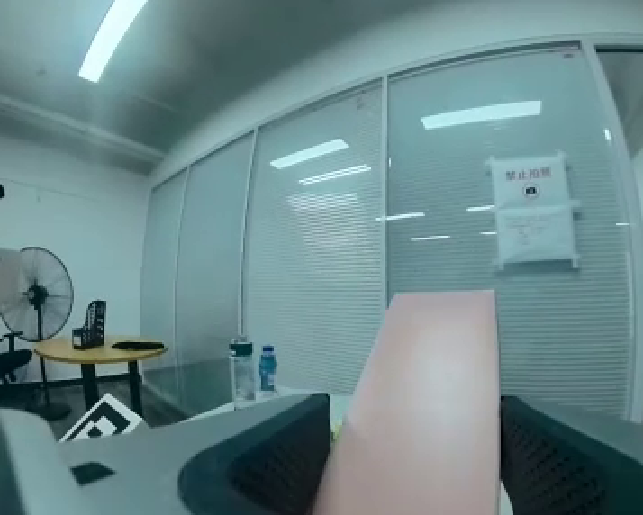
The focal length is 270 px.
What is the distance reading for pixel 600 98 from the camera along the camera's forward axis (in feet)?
2.24

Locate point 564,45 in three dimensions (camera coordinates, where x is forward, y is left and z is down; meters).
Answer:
(0.794, -1.113, -1.122)

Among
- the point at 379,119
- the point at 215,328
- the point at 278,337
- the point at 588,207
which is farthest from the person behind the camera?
the point at 215,328

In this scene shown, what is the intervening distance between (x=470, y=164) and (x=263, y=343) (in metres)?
1.58

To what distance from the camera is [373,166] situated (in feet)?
4.57

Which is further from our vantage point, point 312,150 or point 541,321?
point 312,150

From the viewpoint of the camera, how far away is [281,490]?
0.219 feet

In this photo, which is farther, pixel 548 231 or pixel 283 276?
pixel 283 276

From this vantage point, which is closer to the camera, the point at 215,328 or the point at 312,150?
the point at 312,150

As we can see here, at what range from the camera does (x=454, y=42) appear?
1178 millimetres

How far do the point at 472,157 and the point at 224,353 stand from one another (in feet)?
6.76

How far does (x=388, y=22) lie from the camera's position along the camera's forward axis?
1477mm

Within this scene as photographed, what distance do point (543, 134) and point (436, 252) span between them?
2.438 ft

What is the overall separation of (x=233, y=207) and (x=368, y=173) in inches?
45.94

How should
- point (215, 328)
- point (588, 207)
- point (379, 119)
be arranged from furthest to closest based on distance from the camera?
point (215, 328), point (379, 119), point (588, 207)

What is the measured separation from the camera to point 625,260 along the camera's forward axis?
0.62 m

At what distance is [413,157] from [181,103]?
3.21 meters

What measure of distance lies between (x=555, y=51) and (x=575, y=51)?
0.346 feet

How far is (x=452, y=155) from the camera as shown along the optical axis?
3.698ft

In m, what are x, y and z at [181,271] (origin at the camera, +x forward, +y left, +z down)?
(2.567, 1.313, 0.118)

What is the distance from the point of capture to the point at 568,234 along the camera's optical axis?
0.77 m

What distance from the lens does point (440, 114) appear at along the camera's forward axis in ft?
3.91

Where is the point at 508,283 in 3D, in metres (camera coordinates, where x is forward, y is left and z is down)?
(0.921, -0.750, 0.108)
